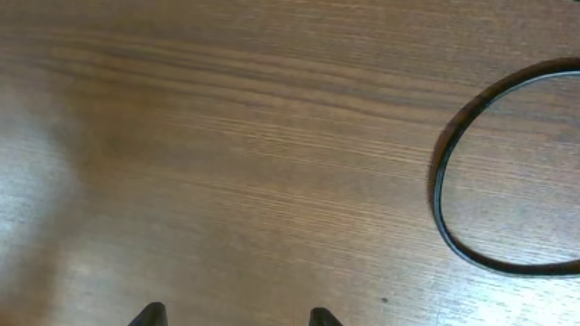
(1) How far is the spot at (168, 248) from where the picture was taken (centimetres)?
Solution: 36.9 cm
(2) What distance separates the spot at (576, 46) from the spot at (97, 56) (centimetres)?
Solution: 32.2 cm
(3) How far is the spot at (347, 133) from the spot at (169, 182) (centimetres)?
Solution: 14.3 cm
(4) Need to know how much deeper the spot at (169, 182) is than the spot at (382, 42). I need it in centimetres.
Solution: 5.1 cm
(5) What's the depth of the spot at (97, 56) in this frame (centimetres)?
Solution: 33.7 cm
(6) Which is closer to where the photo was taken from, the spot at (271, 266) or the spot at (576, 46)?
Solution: the spot at (576, 46)
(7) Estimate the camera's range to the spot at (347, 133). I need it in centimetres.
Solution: 32.1 cm
